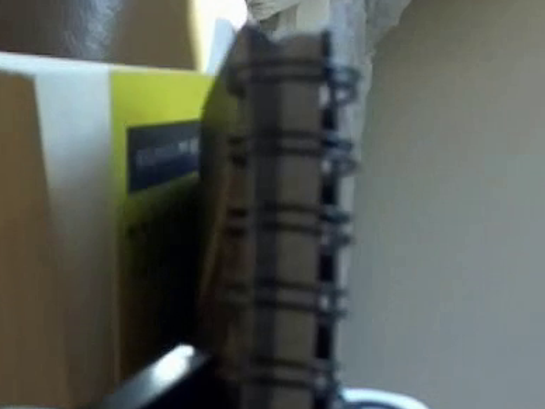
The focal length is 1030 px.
Depth of the notebook located at (284, 236) from the viewer? Reply in plain English.
=> About 0.129 m.
So which is further, pixel (276, 186) or pixel (115, 375)? Reply in plain English.
=> Pixel (115, 375) lies farther out.
i need the depth for pixel (114, 172)
Reply in plain English.
=> Maybe 0.166 m.
